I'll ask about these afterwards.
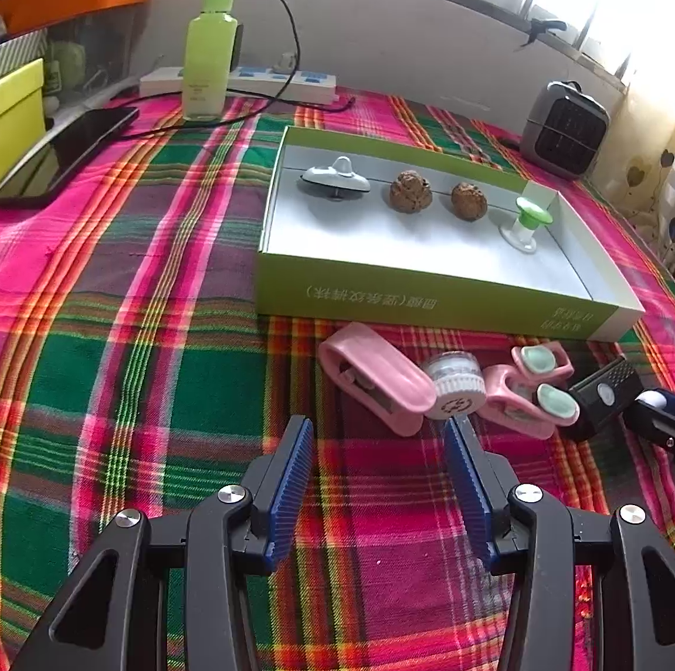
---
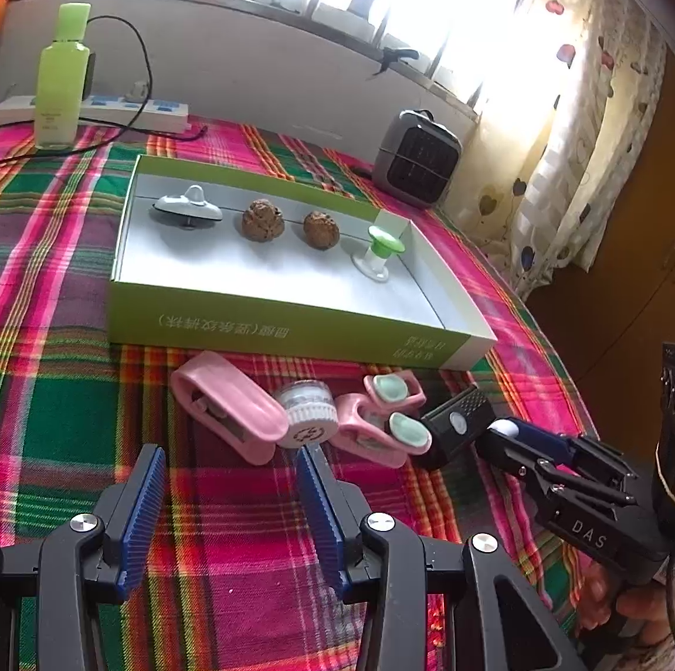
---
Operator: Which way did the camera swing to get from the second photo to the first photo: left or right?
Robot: Left.
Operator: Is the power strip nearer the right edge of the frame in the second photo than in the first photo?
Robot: No.
